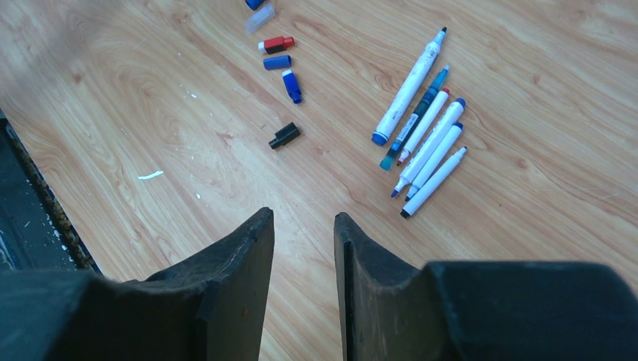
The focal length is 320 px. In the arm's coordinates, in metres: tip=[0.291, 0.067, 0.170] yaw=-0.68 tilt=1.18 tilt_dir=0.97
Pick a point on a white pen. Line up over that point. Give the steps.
White pen: pixel (432, 183)
Where the gripper would land: (344, 246)
Gap right in the picture ≈ 0.082 m
Gap up in the picture ≈ 0.052 m
Picture right, in the arm's axes = (cos(yaw), sin(yaw)) = (cos(-0.68), sin(-0.68)) = (0.778, -0.629)
Picture up, in the arm's axes = (-sin(yaw), cos(yaw)) = (0.629, 0.778)
Move = gap right × picture right + gap up × picture up = 0.082 × (0.778, -0.629) + 0.052 × (0.629, 0.778) = (0.097, -0.011) m
Target = tip + move = (0.291, 0.067) + (0.097, -0.011) = (0.388, 0.056) m
Distance to move = √(0.097² + (-0.011)²) = 0.098 m
Lined up already (within 0.02 m)? 0.098 ≥ 0.02, so no
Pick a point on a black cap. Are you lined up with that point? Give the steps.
Black cap: pixel (289, 133)
Where the gripper would land: (344, 246)
Gap right in the picture ≈ -0.051 m
Gap up in the picture ≈ 0.113 m
Picture right, in the arm's axes = (cos(yaw), sin(yaw)) = (cos(-0.68), sin(-0.68)) = (0.778, -0.629)
Picture up, in the arm's axes = (-sin(yaw), cos(yaw)) = (0.629, 0.778)
Move = gap right × picture right + gap up × picture up = -0.051 × (0.778, -0.629) + 0.113 × (0.629, 0.778) = (0.031, 0.120) m
Target = tip + move = (0.291, 0.067) + (0.031, 0.120) = (0.322, 0.187) m
Distance to move = √(0.031² + 0.120²) = 0.124 m
Lined up (within 0.02 m)? 0.124 ≥ 0.02, so no
